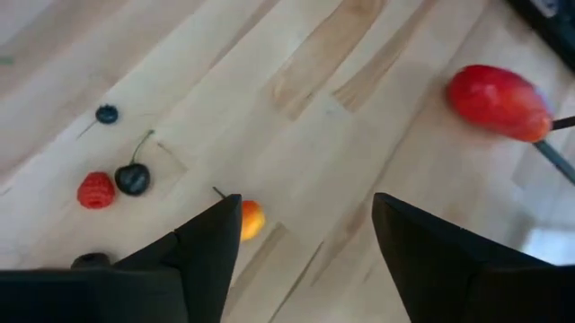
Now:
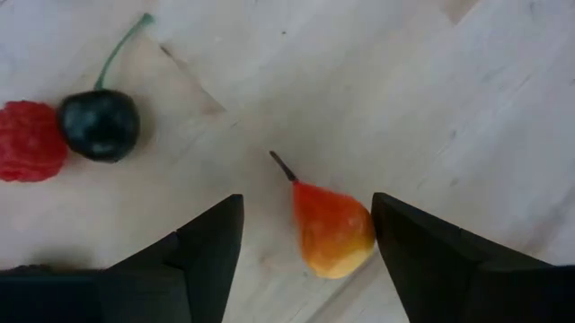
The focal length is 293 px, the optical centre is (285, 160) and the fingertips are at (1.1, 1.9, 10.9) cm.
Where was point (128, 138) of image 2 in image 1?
[146, 184]
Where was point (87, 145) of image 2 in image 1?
[129, 188]
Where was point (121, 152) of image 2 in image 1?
[142, 191]
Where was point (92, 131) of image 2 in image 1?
[131, 181]
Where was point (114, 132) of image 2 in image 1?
[140, 181]
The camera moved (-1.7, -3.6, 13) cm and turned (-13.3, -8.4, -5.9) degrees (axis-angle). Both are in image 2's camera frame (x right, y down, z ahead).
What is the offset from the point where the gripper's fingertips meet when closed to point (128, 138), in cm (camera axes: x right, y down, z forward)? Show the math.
In image 1: (146, 184)
Lens distortion: small
With the camera's turn undone = (146, 184) rotated by (13.3, 8.4, 5.9) degrees = (196, 104)
Shift in x = 196 - 128 = 68 px
Pixels from centre = 196 - 285 = -89 px
Depth = (focal length * move right - pixels from centre * move ahead) / shift = (293 * (-1.7) - (-89) * 13) / 68 = (-498.1 - (-1157)) / 68 = 658.9 / 68 = 9.7 cm
Right of the camera = (x - centre x) * depth / focal length = (128 - 285) * 9.7 / 293 = -5.2 cm
Down from the camera = (y - centre y) * depth / focal length = (138 - 160) * 9.7 / 293 = -0.7 cm
Offset = (right, down, depth) - fingertips = (-5.2, -0.7, 9.7) - (1.1, 1.9, 10.9) = (-6.3, -2.6, -1.2) cm
Is that point where the fingertips would close? no
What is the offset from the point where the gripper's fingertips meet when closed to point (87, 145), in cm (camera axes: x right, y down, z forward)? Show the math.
In image 1: (129, 188)
Lens distortion: small
With the camera's turn undone = (129, 188) rotated by (13.3, 8.4, 5.9) degrees = (181, 107)
Shift in x = 181 - 87 = 94 px
Pixels from centre = 181 - 285 = -104 px
Depth = (focal length * move right - pixels from centre * move ahead) / shift = (293 * (-1.7) - (-104) * 13) / 94 = (-498.1 - (-1352)) / 94 = 853.9 / 94 = 9.1 cm
Right of the camera = (x - centre x) * depth / focal length = (87 - 285) * 9.1 / 293 = -6.1 cm
Down from the camera = (y - centre y) * depth / focal length = (145 - 160) * 9.1 / 293 = -0.5 cm
Offset = (right, down, depth) - fingertips = (-6.1, -0.5, 9.1) - (1.1, 1.9, 10.9) = (-7.2, -2.4, -1.8) cm
Is that point where the fingertips would close? no
